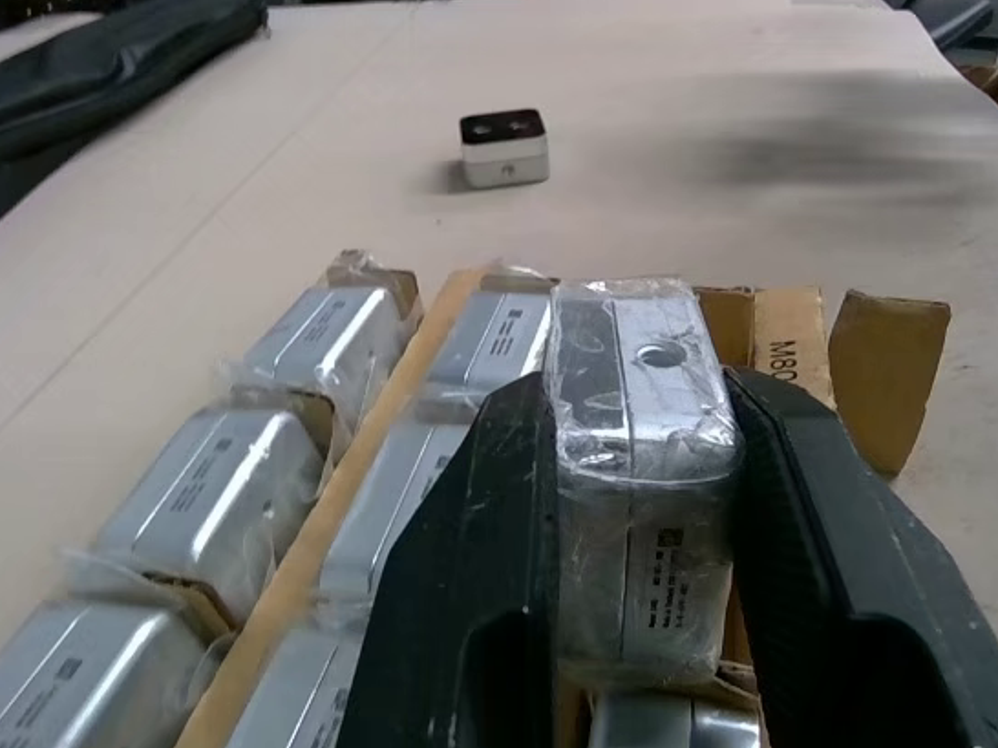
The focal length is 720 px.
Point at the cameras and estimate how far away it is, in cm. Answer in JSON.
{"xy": [637, 448], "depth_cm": 8.0}
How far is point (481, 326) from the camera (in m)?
0.172
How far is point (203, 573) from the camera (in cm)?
12.5
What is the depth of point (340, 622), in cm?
11.4
